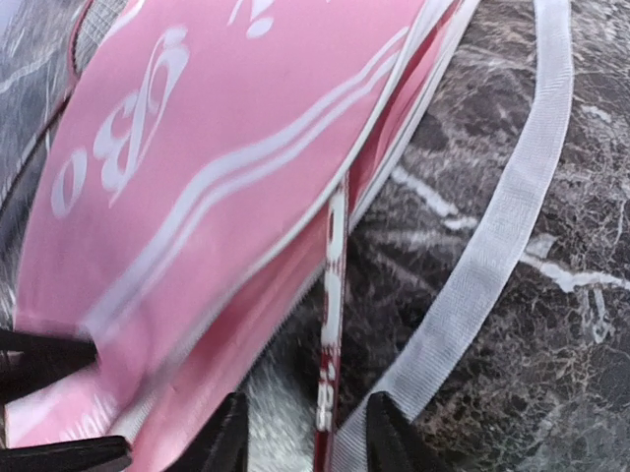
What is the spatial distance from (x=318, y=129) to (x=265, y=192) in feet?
0.085

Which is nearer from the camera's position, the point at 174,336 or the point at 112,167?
the point at 174,336

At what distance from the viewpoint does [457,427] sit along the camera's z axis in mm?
99

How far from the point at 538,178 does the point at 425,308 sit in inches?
2.57

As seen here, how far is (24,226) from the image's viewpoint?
181 millimetres

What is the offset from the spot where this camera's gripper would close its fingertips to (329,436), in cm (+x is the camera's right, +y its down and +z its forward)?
(0.8, 1.7, 0.9)

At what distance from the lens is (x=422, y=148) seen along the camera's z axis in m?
0.118

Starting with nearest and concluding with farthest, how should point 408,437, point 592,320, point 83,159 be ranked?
point 408,437 → point 592,320 → point 83,159

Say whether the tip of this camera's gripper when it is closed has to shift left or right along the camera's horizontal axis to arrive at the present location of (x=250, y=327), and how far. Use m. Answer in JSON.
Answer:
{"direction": "left", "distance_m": 0.019}

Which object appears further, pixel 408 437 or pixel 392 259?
pixel 392 259

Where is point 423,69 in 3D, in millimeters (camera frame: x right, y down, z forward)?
(43, -61, 108)

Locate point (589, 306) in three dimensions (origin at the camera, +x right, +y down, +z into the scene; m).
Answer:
(0.104, 0.026, 0.092)

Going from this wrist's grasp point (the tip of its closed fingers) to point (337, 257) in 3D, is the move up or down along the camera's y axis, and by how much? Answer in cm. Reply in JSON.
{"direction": "up", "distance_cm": 4.6}

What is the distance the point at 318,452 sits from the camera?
4.11 inches

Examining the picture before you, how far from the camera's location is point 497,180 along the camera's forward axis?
0.357 feet

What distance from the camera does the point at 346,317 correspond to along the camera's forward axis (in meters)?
0.116

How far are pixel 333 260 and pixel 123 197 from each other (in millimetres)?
92

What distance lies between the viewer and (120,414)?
12.0 cm

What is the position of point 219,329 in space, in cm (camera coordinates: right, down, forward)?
(-3.0, 3.2, 10.9)

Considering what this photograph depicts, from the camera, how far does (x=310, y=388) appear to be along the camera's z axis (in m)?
0.115

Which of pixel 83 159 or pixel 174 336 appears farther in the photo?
pixel 83 159

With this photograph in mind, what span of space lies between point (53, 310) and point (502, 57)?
0.243 m

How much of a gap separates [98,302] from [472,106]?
175 millimetres

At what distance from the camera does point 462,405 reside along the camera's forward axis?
100 mm

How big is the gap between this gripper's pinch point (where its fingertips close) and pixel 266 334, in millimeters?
32

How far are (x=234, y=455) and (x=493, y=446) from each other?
9.1cm

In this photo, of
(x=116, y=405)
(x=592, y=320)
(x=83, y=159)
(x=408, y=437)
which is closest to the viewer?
(x=408, y=437)
